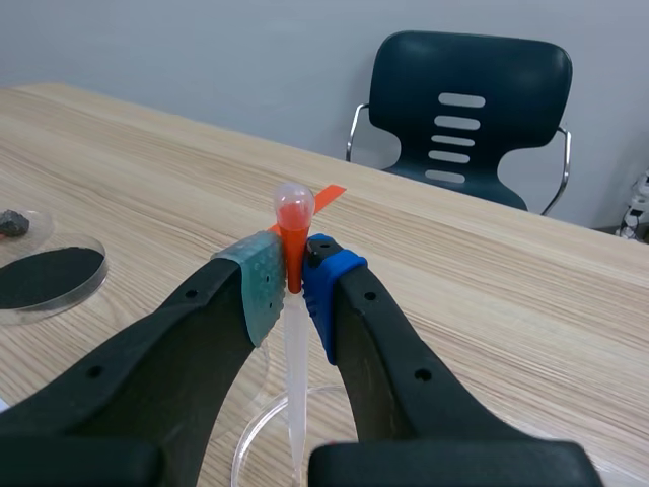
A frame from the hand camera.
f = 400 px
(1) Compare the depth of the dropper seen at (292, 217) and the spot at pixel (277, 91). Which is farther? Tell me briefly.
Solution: It's the spot at pixel (277, 91).
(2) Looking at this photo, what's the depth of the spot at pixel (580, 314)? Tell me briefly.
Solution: About 0.288 m from the camera.
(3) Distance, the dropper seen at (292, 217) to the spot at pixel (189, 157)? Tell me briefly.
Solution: I get 0.423 m.
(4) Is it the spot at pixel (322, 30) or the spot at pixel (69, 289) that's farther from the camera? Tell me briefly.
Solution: Probably the spot at pixel (322, 30).
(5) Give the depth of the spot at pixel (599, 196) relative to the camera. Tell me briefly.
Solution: That's 1.403 m.
